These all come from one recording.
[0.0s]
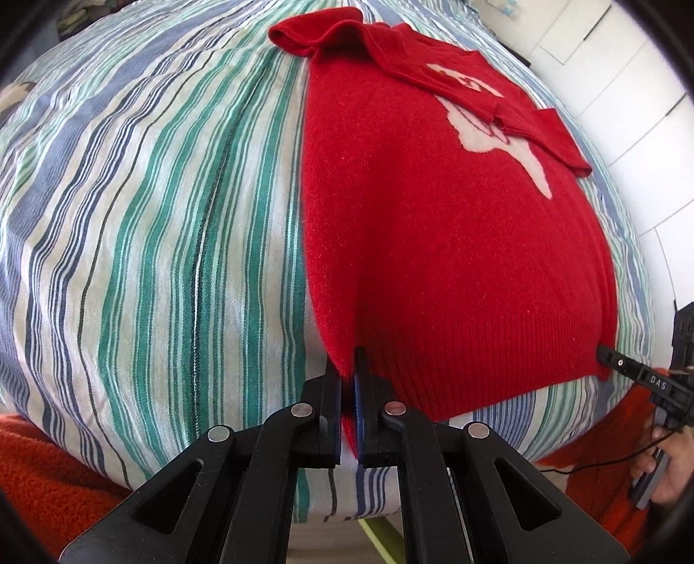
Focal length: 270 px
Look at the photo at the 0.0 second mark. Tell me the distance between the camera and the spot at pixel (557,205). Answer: around 16.7 centimeters
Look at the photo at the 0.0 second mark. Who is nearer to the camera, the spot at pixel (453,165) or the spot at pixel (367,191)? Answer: the spot at pixel (367,191)
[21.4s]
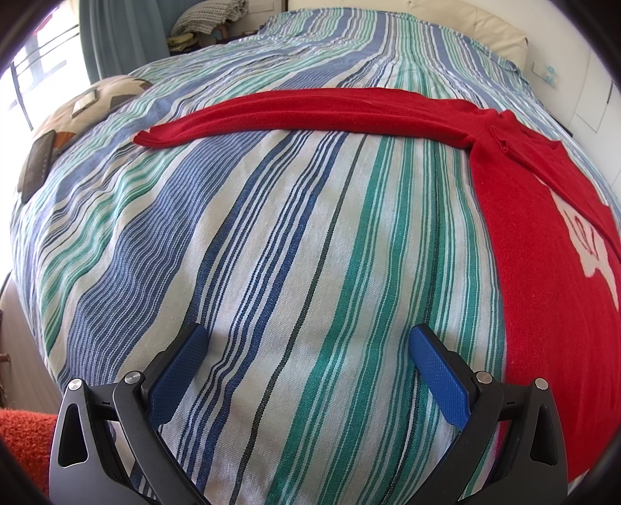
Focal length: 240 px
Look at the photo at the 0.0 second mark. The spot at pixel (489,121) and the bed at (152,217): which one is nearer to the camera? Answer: the bed at (152,217)
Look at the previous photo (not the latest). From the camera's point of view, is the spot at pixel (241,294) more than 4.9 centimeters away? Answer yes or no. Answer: yes
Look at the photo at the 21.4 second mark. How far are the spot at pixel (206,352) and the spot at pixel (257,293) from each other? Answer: around 3.4 centimeters
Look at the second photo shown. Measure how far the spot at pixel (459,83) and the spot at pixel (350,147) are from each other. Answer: around 49.0 centimeters
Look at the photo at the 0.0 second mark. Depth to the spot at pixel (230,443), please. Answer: around 6.1 centimeters
